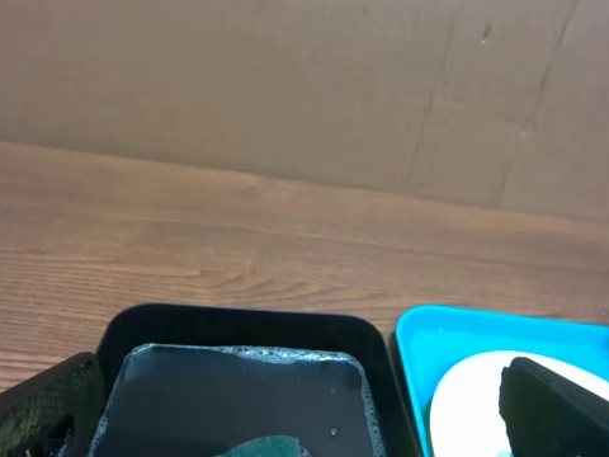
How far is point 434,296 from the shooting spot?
0.412 meters

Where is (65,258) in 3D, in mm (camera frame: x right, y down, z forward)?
(-223, 28, 382)

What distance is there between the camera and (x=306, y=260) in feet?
1.424

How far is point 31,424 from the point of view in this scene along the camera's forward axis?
0.070 m

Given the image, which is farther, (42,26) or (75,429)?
(42,26)

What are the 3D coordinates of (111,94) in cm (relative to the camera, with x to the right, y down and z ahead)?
(-26.9, -18.6, 56.9)

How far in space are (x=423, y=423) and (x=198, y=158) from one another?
18.68 inches

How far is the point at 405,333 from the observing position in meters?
0.344

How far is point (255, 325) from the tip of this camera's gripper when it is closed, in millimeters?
210

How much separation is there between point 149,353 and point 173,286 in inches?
3.47

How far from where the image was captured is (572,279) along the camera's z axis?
47.5 cm

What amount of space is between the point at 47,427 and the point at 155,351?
232mm

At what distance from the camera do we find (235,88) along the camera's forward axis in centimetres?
56.2

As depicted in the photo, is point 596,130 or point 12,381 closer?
point 12,381

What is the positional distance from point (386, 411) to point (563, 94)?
52.0 centimetres

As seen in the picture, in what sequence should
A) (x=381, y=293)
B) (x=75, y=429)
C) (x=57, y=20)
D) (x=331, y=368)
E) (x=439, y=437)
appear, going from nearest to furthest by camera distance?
(x=75, y=429)
(x=439, y=437)
(x=331, y=368)
(x=381, y=293)
(x=57, y=20)

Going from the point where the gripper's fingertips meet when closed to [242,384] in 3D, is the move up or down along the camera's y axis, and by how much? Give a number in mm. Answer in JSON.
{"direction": "down", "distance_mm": 72}

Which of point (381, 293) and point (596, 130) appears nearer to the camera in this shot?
point (381, 293)

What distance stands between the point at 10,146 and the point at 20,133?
0.106 ft

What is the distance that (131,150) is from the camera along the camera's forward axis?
60.6 centimetres

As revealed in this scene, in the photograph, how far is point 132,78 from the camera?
21.99 inches

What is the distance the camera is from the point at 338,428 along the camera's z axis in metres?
0.262

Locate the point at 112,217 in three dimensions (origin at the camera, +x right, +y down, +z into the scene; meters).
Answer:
(-0.213, -0.012, 0.454)

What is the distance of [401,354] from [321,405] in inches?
2.94

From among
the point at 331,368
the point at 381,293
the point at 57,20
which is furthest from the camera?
the point at 57,20

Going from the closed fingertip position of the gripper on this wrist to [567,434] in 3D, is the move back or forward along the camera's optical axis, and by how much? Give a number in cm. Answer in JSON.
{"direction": "back", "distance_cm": 2.2}

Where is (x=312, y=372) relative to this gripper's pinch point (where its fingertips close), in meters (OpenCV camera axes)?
(0.007, 0.070, 0.202)
